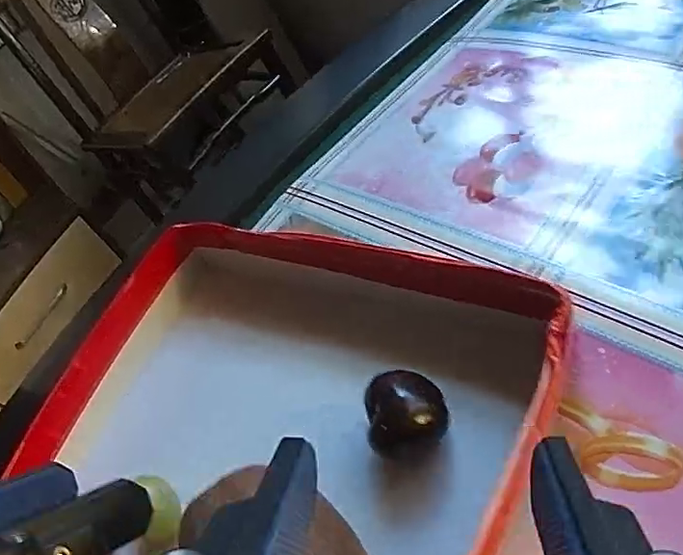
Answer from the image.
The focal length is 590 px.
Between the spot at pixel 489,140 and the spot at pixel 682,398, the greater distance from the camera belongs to the spot at pixel 489,140.
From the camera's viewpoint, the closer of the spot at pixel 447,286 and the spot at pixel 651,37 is the spot at pixel 447,286.
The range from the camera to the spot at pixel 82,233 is 155.7 centimeters.
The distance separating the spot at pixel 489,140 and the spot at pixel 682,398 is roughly 15.4 centimeters.
